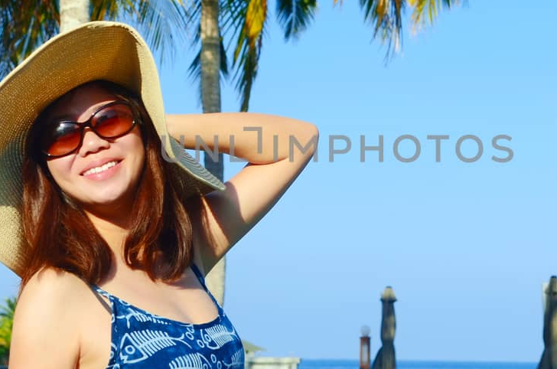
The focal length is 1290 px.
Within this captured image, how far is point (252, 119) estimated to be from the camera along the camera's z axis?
2.53m

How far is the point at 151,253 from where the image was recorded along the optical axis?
7.18 feet

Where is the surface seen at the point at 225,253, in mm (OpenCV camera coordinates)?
(-99, 127, 2416)

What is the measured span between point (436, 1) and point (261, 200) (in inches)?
600

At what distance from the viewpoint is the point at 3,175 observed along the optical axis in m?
2.36

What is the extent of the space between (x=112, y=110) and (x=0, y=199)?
283 mm

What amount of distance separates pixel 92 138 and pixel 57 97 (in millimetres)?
130

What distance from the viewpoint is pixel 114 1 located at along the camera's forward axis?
1173 centimetres

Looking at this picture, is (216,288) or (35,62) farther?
(216,288)

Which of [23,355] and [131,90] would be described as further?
[131,90]

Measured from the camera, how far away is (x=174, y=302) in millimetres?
2153

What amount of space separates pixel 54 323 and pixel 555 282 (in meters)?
15.1

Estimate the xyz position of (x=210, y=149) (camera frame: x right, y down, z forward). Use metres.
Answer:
(-0.13, -0.07, 2.54)

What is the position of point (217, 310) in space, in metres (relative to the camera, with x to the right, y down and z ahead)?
(-0.11, 0.22, 2.26)

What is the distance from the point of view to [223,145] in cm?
248

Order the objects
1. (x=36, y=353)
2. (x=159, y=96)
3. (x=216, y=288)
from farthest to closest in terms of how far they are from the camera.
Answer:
(x=216, y=288) → (x=159, y=96) → (x=36, y=353)

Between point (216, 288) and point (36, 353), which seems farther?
point (216, 288)

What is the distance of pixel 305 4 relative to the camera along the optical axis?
68.9 feet

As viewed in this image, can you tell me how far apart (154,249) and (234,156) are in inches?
16.3

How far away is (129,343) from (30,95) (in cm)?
52

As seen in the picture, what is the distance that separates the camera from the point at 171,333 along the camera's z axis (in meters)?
2.06

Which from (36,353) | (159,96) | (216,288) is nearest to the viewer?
(36,353)

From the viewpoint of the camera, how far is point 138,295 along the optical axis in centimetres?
211
